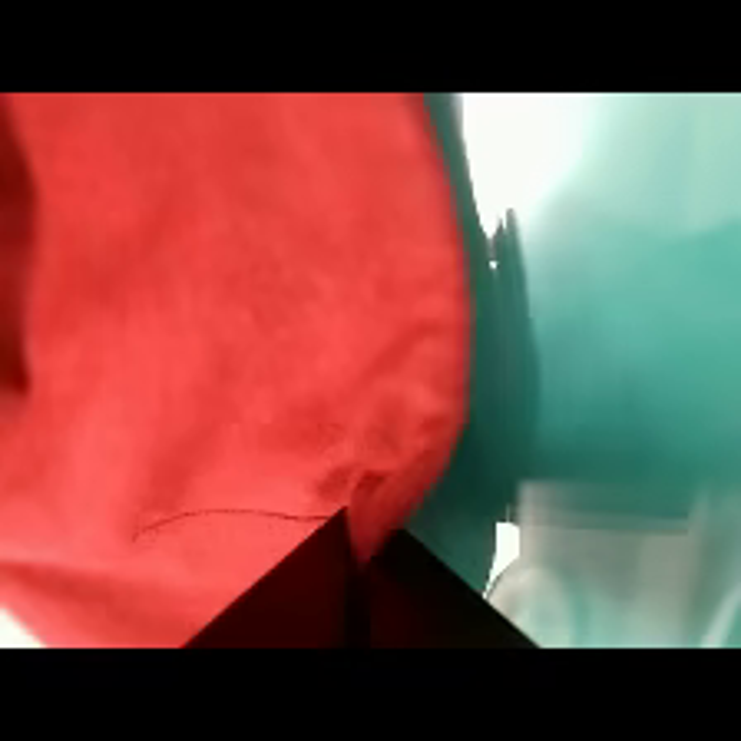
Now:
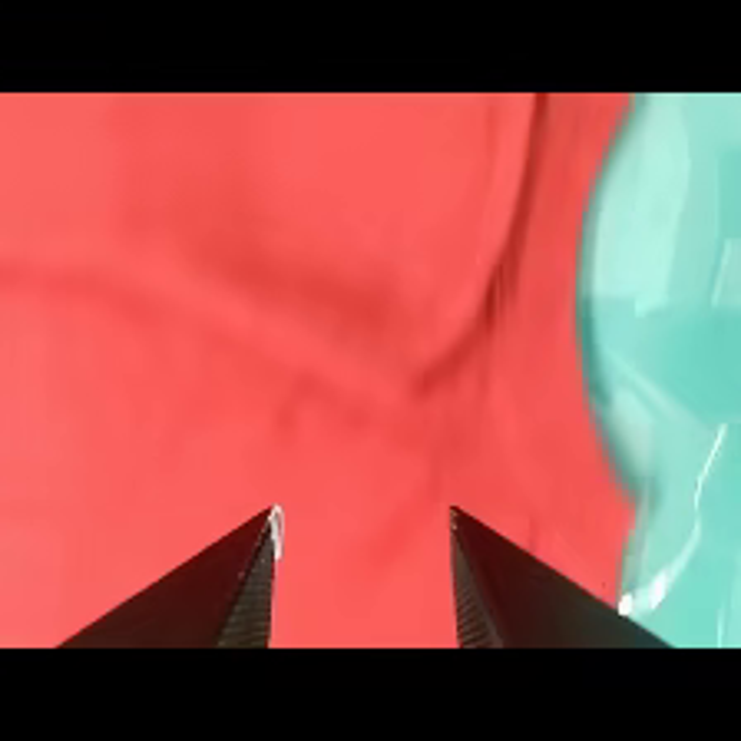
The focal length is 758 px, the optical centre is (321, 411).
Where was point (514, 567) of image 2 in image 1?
on the gripper
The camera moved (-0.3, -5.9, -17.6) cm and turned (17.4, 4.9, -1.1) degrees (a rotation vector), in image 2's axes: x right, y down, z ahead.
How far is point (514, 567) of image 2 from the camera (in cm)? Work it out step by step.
Match in image 1: it moves with the camera, so can't triangulate
Estimated depth ~ 13.1 cm
